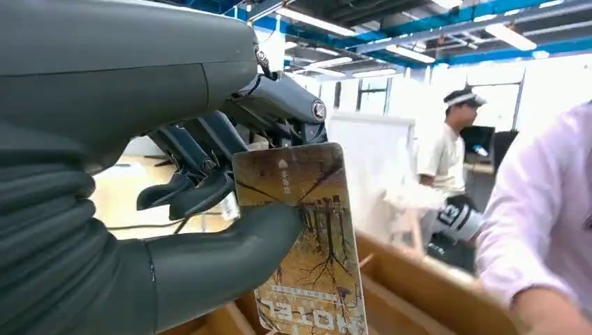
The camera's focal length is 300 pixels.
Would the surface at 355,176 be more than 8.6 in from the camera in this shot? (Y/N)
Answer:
Y
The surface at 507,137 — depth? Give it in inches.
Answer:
32.4 in
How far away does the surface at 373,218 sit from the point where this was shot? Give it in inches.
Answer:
21.7 in
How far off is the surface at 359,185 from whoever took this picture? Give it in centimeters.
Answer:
53.1 cm
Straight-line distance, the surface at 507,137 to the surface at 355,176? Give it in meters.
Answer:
0.573 m
